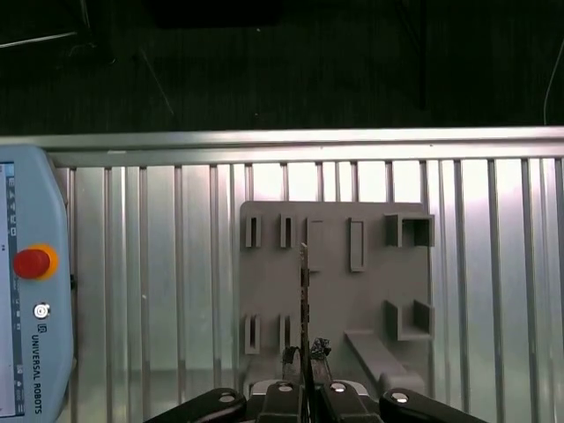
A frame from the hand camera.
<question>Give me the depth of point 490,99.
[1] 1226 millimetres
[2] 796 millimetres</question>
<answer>1</answer>
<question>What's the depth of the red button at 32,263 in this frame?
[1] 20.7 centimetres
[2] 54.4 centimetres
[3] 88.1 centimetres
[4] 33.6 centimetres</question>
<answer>4</answer>
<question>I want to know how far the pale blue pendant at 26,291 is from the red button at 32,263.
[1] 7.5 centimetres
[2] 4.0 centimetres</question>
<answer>2</answer>
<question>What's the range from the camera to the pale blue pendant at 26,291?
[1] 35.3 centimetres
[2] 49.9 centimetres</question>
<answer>1</answer>
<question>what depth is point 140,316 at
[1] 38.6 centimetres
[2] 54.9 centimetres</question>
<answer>1</answer>
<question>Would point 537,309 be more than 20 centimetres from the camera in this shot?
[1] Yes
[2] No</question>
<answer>1</answer>
